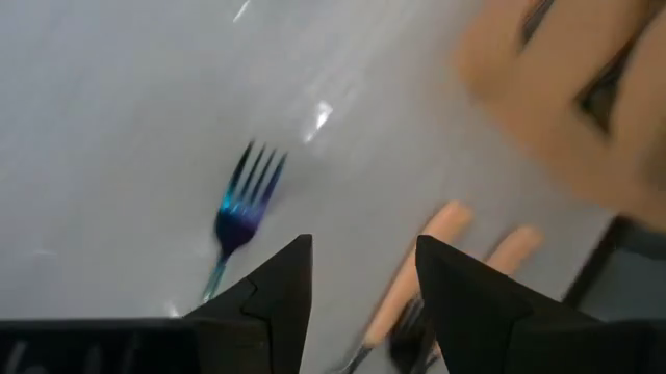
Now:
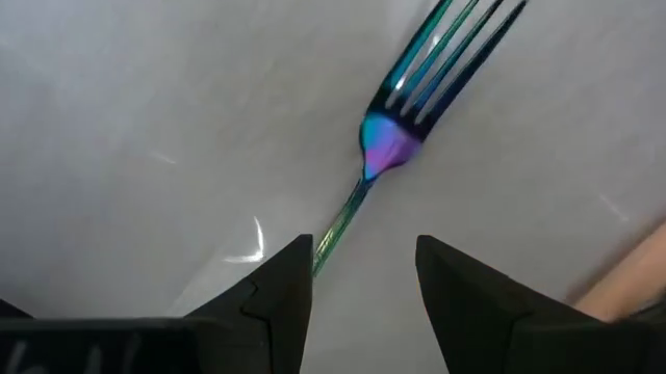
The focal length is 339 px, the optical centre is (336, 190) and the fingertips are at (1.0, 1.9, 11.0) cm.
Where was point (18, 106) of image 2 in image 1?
out of view
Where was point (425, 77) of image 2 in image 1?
[246, 195]
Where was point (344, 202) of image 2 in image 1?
[212, 272]
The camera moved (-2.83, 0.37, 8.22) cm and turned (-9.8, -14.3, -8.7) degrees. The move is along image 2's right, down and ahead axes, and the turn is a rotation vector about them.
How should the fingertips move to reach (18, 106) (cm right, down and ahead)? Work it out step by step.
In image 1: out of view, so can't triangulate
Depth ≈ 13.3 cm
Right of the camera ≈ -12.7 cm
Down from the camera ≈ -3.3 cm
Offset = (right, down, depth) - fingertips = (-12.7, -3.3, 13.3) - (1.0, 1.9, 11.0) = (-13.7, -5.2, 2.3) cm
Is that point where the fingertips would close? no
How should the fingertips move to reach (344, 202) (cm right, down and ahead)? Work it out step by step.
In image 1: (212, 272)
Lens distortion: small
With the camera's turn undone = (212, 272) rotated by (9.8, 14.3, 8.7) degrees = (297, 198)
Shift in x = 297 - 344 = -47 px
Pixels from centre = 297 - 336 = -39 px
Depth = (focal length × move right - pixels from centre × move ahead) / shift = (339 × (-2.83) - (-39) × 8.22) / (-47) = (-959.37 - (-320.58)) / (-47) = -638.79 / (-47) = 13.6 cm
Right of the camera = (x - centre x) × depth / focal length = (344 - 336) × 13.6 / 339 = 0.3 cm
Down from the camera = (y - centre y) × depth / focal length = (202 - 190) × 13.6 / 339 = 0.5 cm
Offset = (right, down, depth) - fingertips = (0.3, 0.5, 13.6) - (1.0, 1.9, 11.0) = (-0.7, -1.4, 2.6) cm
Is that point where the fingertips would close? no
